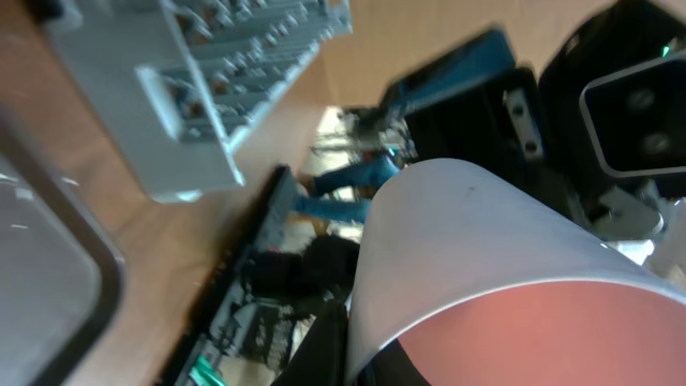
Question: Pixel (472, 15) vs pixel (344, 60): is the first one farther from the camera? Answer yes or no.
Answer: no

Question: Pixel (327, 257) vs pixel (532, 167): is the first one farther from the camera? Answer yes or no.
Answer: yes

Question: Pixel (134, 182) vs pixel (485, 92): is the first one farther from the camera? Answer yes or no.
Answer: yes

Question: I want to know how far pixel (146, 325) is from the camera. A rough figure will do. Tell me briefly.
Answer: 327 mm or so.

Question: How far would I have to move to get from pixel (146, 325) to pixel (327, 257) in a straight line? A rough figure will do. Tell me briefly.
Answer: Roughly 192 mm.

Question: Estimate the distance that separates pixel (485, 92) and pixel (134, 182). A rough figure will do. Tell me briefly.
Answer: Somewhere around 300 mm.

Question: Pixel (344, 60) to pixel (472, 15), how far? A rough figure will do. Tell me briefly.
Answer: Estimated: 284 mm.

